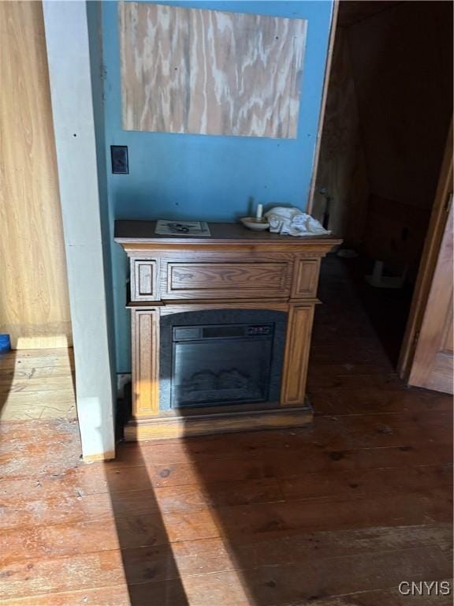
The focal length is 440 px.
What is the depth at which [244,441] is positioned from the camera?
2.02 m

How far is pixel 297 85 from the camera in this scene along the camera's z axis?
193 cm

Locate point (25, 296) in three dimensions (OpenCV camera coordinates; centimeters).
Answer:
(-123, -4, 267)

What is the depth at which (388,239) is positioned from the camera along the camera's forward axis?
4812mm

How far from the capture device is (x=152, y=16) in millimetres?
1733

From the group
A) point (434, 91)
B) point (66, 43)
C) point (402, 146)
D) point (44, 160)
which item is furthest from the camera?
point (402, 146)

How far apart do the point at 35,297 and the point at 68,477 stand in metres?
1.31

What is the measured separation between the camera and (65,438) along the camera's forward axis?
77.2 inches

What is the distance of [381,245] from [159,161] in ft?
12.1

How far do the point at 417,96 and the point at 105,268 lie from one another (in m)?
3.21

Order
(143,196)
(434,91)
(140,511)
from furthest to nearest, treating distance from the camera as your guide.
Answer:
(434,91), (143,196), (140,511)

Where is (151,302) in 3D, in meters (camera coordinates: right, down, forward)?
(-0.31, 0.00, 1.80)

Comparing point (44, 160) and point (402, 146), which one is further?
point (402, 146)

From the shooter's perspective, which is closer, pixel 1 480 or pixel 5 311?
pixel 1 480

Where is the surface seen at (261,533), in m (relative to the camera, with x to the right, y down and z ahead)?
(0.12, 0.82, 1.56)

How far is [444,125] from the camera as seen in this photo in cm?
341

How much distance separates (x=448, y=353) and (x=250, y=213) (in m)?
1.36

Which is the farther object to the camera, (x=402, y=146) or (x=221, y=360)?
(x=402, y=146)

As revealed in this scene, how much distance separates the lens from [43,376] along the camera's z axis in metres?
2.44

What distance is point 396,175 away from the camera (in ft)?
14.6

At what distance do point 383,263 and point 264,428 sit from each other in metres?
2.96

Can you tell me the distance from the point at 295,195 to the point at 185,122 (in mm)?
613

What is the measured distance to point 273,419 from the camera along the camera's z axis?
6.86 feet
